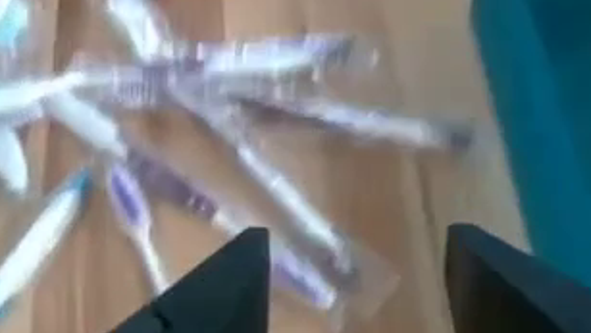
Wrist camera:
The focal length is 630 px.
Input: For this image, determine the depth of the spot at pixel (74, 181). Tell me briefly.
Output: The camera is 282 millimeters from the spot at pixel (74, 181).
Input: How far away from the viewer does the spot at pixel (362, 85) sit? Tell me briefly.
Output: Looks like 314 millimeters.
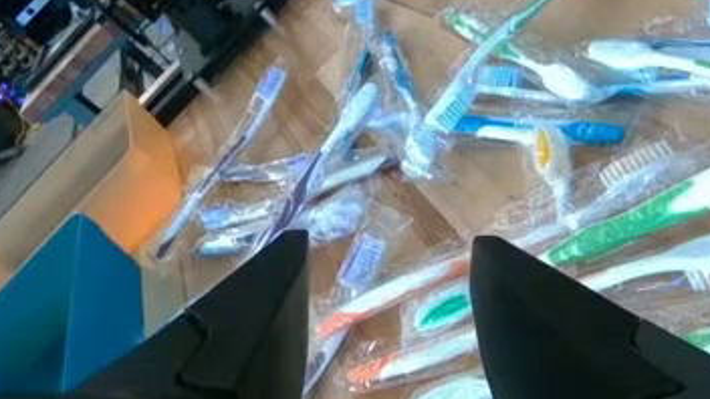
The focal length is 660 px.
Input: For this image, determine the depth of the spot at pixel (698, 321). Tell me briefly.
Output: The camera is 220 millimeters from the spot at pixel (698, 321).
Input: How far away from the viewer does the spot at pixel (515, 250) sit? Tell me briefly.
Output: Looks like 98 millimeters.
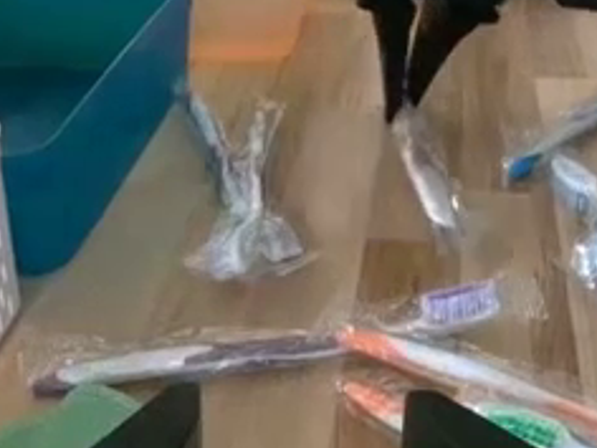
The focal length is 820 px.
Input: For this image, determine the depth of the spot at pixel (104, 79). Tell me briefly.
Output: The camera is 397 millimeters from the spot at pixel (104, 79).
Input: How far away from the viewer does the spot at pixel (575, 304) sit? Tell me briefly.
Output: Looks like 348 millimeters.
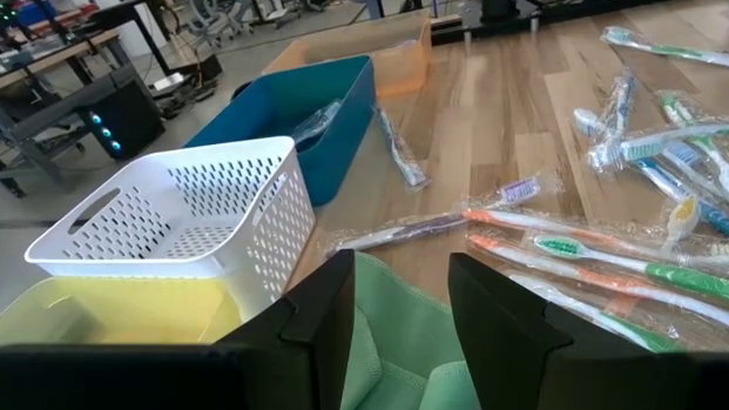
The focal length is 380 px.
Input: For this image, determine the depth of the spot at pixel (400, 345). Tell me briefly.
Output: The camera is 243 millimeters from the spot at pixel (400, 345).
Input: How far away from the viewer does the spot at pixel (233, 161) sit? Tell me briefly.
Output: Looks like 363 millimeters.
